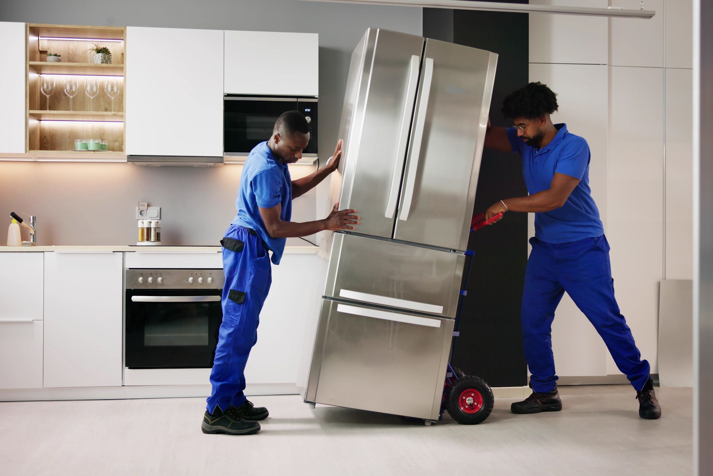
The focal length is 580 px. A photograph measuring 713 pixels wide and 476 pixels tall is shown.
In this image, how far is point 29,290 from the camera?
3.22m

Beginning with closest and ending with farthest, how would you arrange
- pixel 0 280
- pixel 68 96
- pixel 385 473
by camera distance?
pixel 385 473, pixel 0 280, pixel 68 96

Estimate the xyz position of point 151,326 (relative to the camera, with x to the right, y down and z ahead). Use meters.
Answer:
(-1.17, 0.50, 3.29)

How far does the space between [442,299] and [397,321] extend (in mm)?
236

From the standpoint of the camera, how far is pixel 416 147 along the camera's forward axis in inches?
103

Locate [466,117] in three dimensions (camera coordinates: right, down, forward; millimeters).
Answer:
(507, -557, 2668)

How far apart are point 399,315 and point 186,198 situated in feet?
6.56

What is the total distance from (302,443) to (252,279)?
0.75 meters

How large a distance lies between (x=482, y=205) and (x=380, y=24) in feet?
5.32

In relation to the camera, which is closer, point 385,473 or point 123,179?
point 385,473

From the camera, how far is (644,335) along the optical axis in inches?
147

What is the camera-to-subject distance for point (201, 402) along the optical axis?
325cm

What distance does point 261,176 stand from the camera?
8.43 ft

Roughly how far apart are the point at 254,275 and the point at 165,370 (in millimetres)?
1096

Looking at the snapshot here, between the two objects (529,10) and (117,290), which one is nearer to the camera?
(529,10)

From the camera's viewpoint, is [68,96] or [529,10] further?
[68,96]

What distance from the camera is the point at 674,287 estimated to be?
12.2 feet

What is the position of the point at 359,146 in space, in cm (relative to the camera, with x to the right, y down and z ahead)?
(1, -41, 261)

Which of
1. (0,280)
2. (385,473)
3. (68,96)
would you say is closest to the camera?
(385,473)

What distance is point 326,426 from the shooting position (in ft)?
9.04

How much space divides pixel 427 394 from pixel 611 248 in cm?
176

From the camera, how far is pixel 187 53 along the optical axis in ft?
11.7

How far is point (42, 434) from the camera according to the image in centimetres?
263
